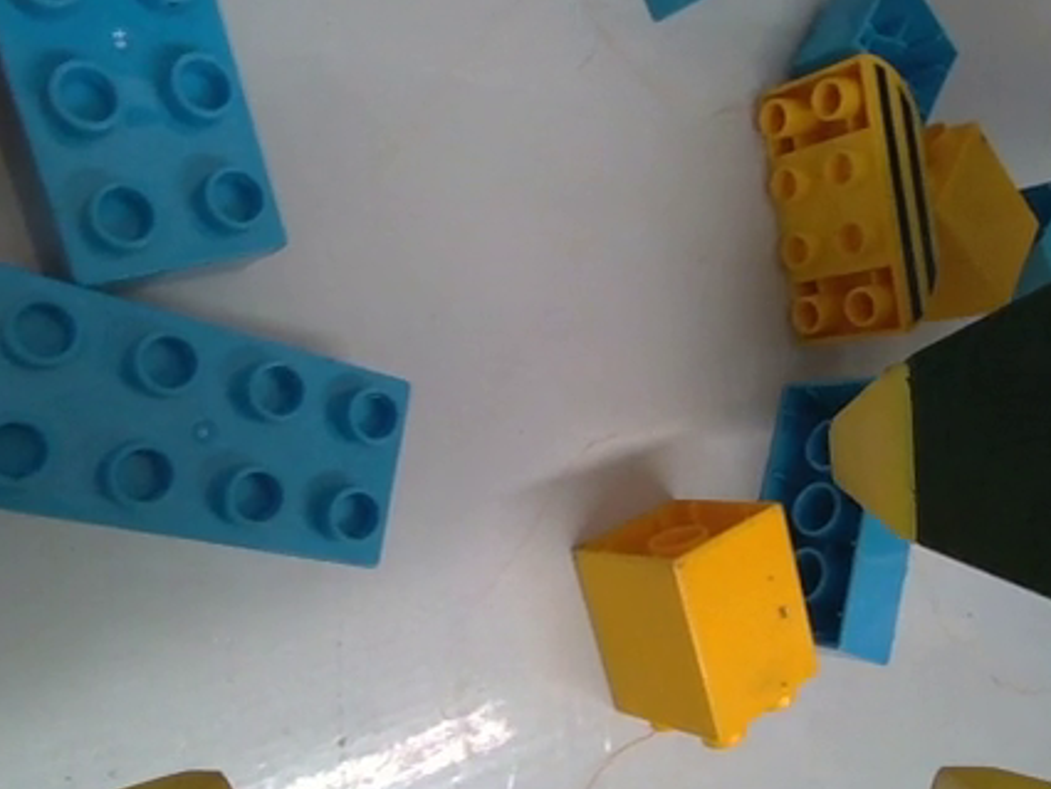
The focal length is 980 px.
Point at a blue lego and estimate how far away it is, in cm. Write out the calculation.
Location: (105, 411)
Endpoints: (154, 532), (196, 321)
Apparent size = √((196 - 154)² + (532 - 321)²) = 215 px
True size ≈ 3.1 cm
Depth = focal length · true size / apparent size = 980 · 3.1 / 215 = 14.1 cm
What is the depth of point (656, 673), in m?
0.196
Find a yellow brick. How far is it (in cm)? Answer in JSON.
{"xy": [985, 213], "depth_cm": 24.5}
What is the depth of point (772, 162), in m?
0.240
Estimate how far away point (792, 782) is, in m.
0.246
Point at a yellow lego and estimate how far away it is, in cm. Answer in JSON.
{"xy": [693, 584], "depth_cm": 18.2}
